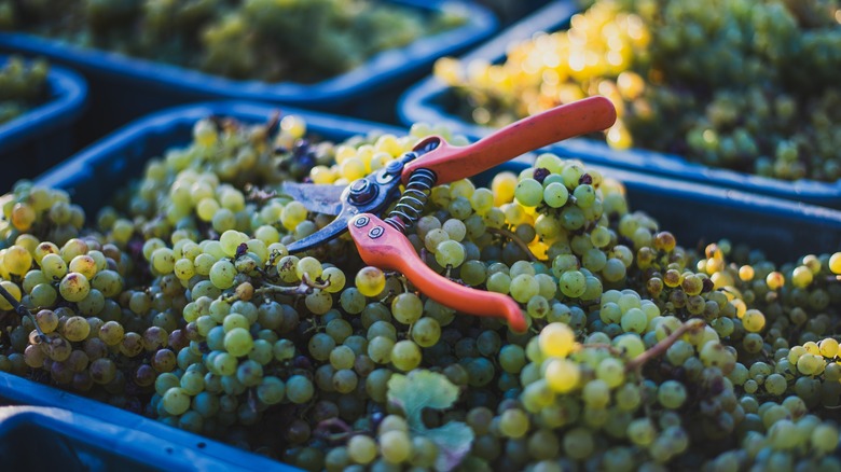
Q: For the red shear handle at pixel (514, 139), is its width over 30 millimeters?
A: no
Q: For the shear spring, is its width over 30 millimeters?
A: no
Q: For the curved metal blade at pixel (350, 206), is its width over 40 millimeters?
A: no
Q: For the green leaf at pixel (421, 393), is its width over 20 millimeters?
A: yes
Q: what's the real distance the curved metal blade at pixel (350, 206) to the pruning shears at pixel (416, 193)
A: My estimate is 40 millimeters.
Q: Guess the length of the red shear handle at pixel (514, 139).
A: About 128 millimeters, I think.
Q: Length of the curved metal blade at pixel (350, 206) (longest side)?
A: That's around 80 millimeters.
Q: What's the distance between the grape stem at pixel (664, 344) and the shear spring at pixel (412, 199)?
A: roughly 171 millimeters
